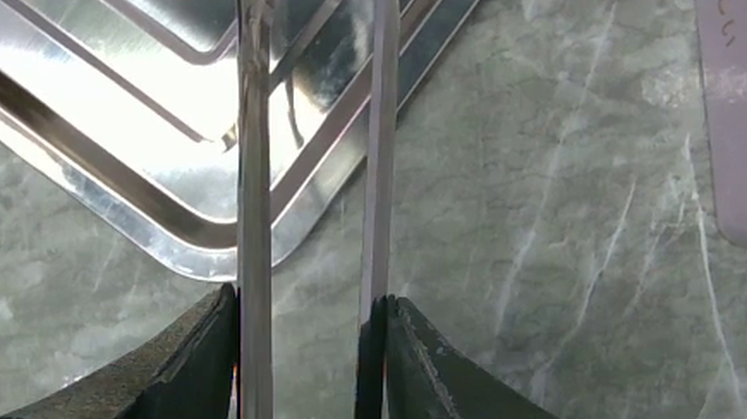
> Would moving the gripper 20 centimetres in its pointing direction leave it still before the ridged steel tray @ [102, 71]? (Y/N)
N.
> Check whether the end effector's approach axis comes within 4 centimetres of the ridged steel tray. (Y/N)
N.
